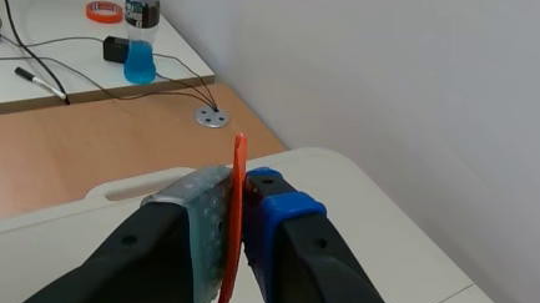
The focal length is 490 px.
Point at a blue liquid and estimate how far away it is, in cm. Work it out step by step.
Pixel: (139, 66)
Edge pixels: (139, 41), (139, 84)
Size in pixels = 84 - 41 = 43 px
Real size ≈ 9.1 cm
Depth = focal length * real size / size in pixels = 490 * 9.1 / 43 = 103.7 cm
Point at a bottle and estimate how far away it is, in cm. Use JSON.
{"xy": [142, 10], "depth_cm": 96.9}
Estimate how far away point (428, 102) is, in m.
0.72
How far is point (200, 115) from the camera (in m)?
1.05
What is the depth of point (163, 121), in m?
1.01
